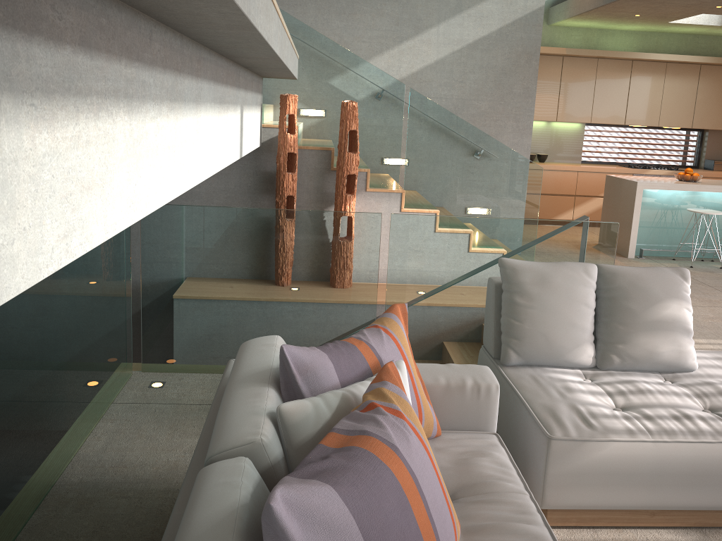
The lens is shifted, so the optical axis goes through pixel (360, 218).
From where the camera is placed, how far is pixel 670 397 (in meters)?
2.65

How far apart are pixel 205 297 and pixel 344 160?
2123 millimetres

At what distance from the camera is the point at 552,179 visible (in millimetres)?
9169

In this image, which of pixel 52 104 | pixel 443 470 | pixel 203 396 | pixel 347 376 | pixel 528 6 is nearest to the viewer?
pixel 52 104

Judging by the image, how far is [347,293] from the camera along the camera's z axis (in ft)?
11.7

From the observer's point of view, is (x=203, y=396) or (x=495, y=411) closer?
(x=495, y=411)

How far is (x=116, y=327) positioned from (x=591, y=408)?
231cm

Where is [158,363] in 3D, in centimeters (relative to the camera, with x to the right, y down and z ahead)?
(-116, 83, 357)

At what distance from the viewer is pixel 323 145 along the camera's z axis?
217 inches

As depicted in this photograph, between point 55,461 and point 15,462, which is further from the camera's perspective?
point 55,461

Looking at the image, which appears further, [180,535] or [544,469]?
[544,469]

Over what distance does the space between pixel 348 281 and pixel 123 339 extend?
4.13 ft

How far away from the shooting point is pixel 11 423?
2122 mm

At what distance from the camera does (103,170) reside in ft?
4.76

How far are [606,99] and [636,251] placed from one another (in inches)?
111

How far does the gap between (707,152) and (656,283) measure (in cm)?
815

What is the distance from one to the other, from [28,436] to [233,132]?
1936 mm

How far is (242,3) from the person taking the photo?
1563 mm

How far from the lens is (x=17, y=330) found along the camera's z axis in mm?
2137

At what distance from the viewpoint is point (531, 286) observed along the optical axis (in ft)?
9.53

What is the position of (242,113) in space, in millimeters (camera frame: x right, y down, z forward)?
(-759, -668, 3983)

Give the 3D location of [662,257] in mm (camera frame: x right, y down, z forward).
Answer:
(3597, 468, 7435)

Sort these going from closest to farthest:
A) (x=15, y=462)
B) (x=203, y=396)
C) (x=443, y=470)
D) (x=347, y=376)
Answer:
1. (x=347, y=376)
2. (x=443, y=470)
3. (x=15, y=462)
4. (x=203, y=396)
